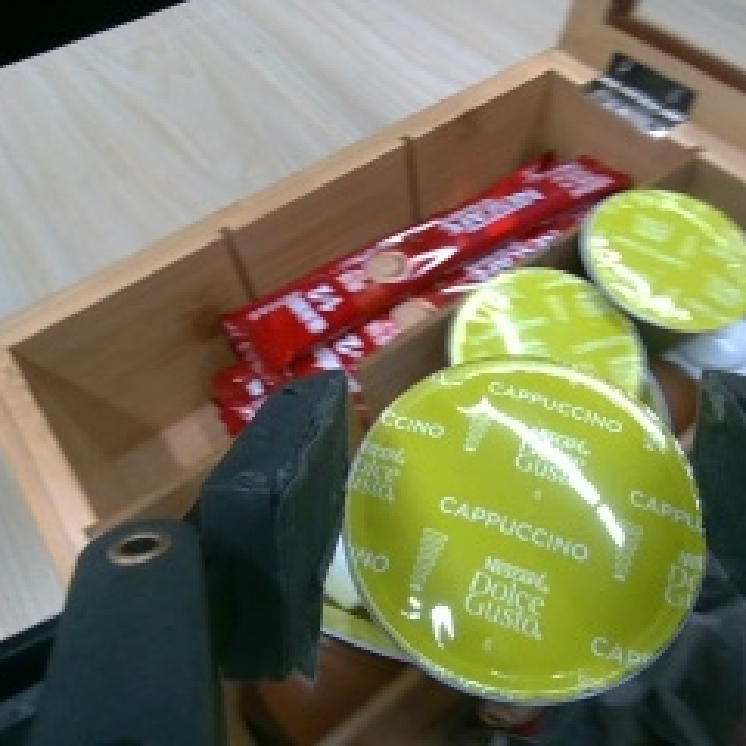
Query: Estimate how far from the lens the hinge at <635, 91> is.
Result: The hinge at <635, 91> sits about 24.5 cm away.
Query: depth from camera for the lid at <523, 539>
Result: Depth: 8.0 cm.
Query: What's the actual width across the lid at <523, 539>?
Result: Something like 4.4 cm.
